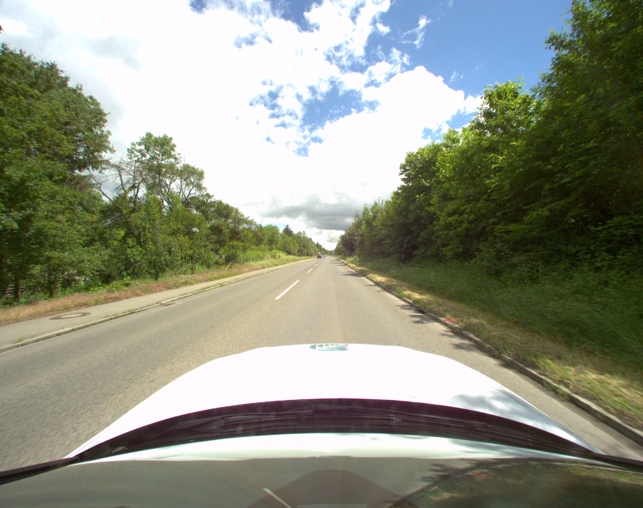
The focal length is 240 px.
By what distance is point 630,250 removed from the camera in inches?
234

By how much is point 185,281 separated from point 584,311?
15842mm

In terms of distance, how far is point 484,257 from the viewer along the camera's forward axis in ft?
30.7

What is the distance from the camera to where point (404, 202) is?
63.3 ft

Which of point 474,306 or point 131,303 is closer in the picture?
point 474,306

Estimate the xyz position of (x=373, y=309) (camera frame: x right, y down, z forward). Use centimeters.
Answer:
(132, 154, 662)

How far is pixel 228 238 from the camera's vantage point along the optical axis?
27412mm

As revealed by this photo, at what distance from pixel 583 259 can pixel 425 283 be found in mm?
5031

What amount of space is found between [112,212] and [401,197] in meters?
23.5

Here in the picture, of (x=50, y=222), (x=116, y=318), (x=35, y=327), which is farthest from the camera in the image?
(x=50, y=222)

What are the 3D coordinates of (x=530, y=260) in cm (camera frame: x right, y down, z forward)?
(685, 27, 806)

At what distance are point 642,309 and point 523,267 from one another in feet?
12.6

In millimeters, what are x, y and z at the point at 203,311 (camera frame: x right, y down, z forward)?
(-3562, 1689, 6976)

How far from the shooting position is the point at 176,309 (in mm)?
7621

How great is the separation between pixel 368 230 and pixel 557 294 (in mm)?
30308

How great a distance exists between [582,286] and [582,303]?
1234mm

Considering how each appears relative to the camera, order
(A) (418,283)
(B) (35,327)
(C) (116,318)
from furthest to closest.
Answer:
(A) (418,283), (C) (116,318), (B) (35,327)

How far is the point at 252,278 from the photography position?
17.8m

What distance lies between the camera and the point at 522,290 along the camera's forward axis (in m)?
6.35

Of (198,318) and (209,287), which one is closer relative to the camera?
(198,318)

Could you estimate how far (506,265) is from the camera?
30.1 feet

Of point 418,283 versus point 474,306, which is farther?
point 418,283

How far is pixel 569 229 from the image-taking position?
26.9 feet
